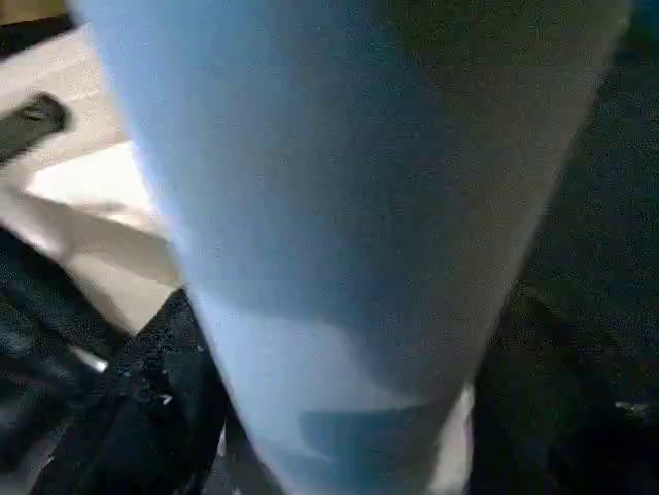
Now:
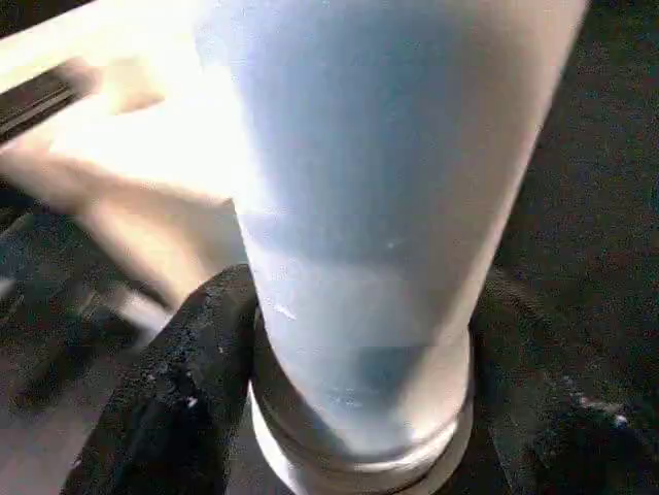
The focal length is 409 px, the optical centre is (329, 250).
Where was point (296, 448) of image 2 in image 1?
out of view
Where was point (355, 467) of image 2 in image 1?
out of view
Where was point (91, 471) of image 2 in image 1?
on the gripper
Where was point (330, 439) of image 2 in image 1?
out of view
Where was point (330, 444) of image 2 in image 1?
out of view
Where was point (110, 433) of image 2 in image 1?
on the gripper
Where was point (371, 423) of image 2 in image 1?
out of view
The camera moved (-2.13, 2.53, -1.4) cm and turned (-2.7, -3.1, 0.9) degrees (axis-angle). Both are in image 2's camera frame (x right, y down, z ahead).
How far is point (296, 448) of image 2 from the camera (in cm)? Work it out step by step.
Match in image 1: out of view, so can't triangulate
Estimated depth ≈ 8.6 cm
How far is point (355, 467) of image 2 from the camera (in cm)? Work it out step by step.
Match in image 1: out of view, so can't triangulate
Estimated depth ≈ 8.4 cm
